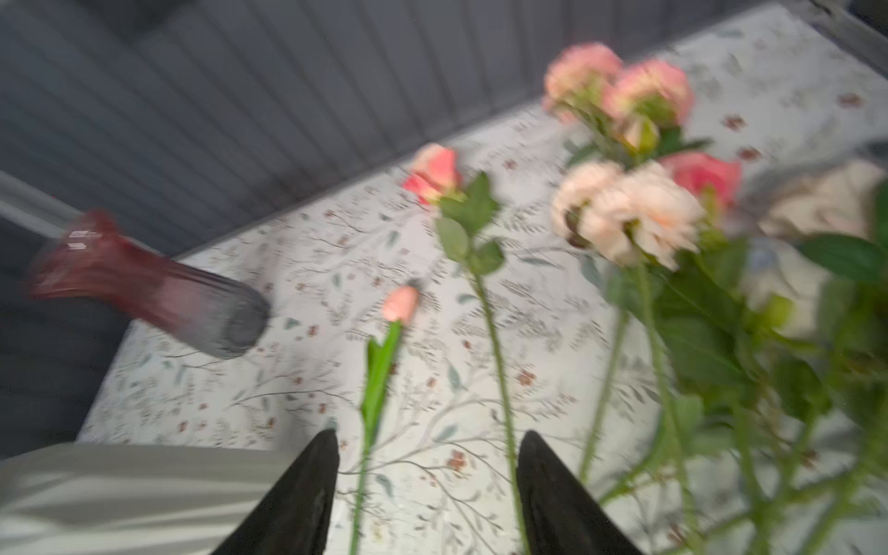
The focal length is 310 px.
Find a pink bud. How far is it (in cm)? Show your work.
Location: (399, 307)
Edges: (393, 321), (408, 286)
Span in the image = √((408 − 393)² + (321 − 286)²) = 38 px
Physical span ≈ 4.0 cm
Depth = focal length × physical span ÷ span in the image = 310 × 4.0 ÷ 38 = 32.6 cm
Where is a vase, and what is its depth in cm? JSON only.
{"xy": [211, 311], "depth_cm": 39.5}
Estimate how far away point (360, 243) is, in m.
0.457
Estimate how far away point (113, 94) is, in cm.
44.3
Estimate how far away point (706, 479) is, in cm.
20.3
